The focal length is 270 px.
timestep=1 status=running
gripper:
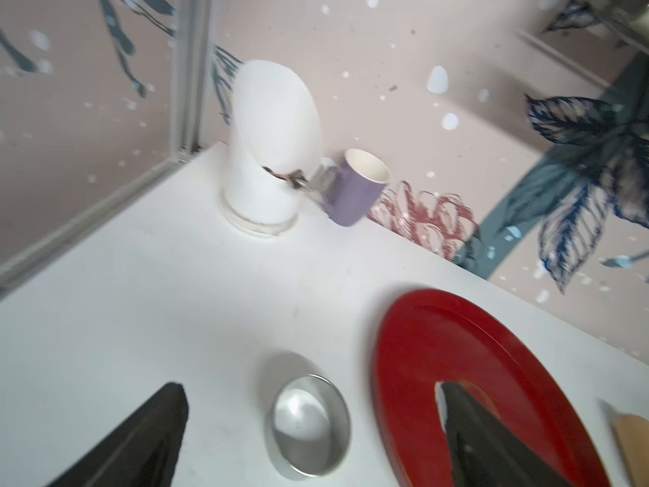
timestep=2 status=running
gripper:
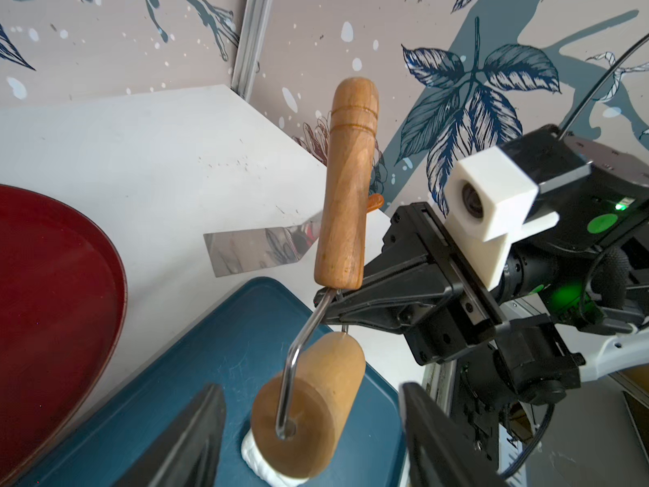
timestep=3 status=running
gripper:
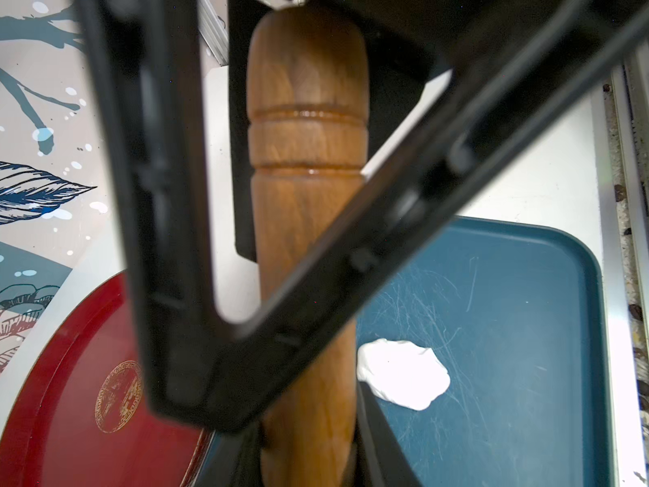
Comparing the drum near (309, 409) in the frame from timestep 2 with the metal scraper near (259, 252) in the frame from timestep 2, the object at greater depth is the metal scraper.
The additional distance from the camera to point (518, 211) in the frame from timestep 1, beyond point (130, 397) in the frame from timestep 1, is 10.8 in.
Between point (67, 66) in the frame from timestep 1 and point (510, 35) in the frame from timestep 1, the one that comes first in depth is point (67, 66) in the frame from timestep 1.
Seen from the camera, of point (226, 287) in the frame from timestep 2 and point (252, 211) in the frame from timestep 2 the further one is point (252, 211) in the frame from timestep 2.
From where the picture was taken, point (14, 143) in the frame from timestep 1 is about 9.5 in away.
